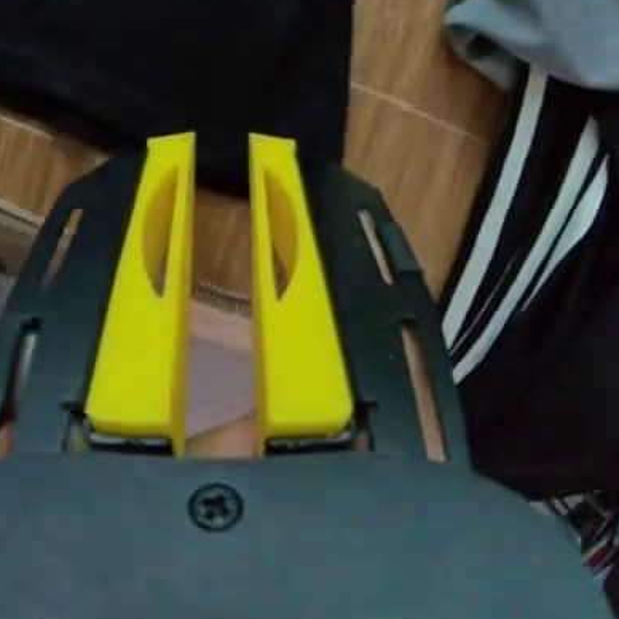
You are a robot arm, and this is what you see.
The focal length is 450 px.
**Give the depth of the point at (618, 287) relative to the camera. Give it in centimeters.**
17.9 centimeters

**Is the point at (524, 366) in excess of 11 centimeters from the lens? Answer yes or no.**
yes

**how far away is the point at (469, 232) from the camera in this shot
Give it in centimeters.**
17.1 centimeters

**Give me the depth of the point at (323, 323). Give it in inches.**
3.1 inches

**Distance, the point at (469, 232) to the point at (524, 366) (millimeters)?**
68 millimeters

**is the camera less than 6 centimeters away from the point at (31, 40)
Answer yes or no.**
no

